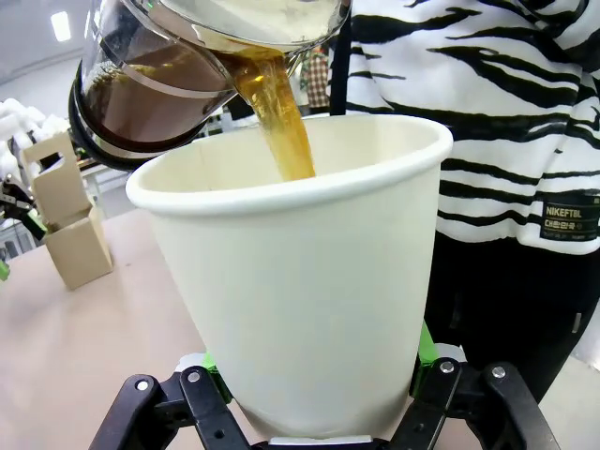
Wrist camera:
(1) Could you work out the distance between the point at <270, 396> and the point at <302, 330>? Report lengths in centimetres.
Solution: Approx. 2.8 cm.
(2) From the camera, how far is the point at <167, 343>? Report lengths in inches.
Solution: Approx. 12.0 in.
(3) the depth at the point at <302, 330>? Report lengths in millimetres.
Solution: Approx. 73 mm.
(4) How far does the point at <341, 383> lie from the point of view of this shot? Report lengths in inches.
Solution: Approx. 3.2 in.
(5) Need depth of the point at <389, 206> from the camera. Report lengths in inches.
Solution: Approx. 2.5 in.
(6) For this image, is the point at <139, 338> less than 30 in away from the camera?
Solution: Yes.
